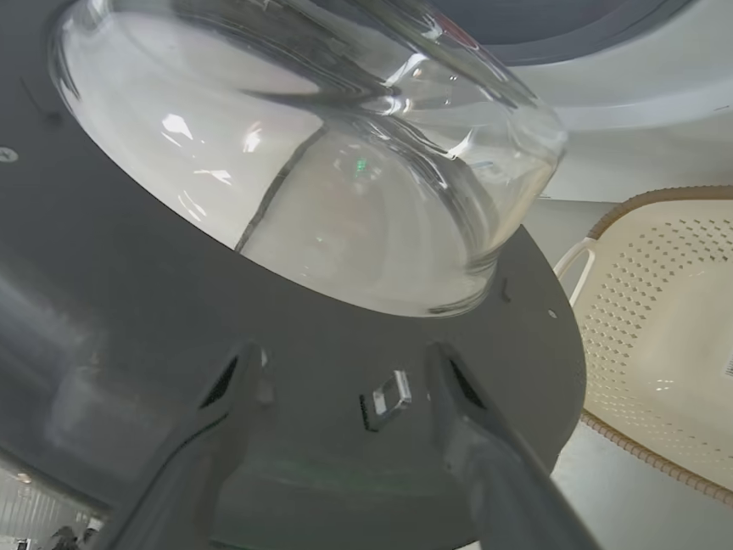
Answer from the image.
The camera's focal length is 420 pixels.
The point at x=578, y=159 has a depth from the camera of 51.1 centimetres.
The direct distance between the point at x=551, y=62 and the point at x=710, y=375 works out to 36.8 centimetres.
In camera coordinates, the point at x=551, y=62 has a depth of 38.5 centimetres.
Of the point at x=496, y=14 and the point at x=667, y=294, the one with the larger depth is the point at x=667, y=294.
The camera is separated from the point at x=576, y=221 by 66.7 centimetres.
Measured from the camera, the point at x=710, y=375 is 46.2 centimetres away.
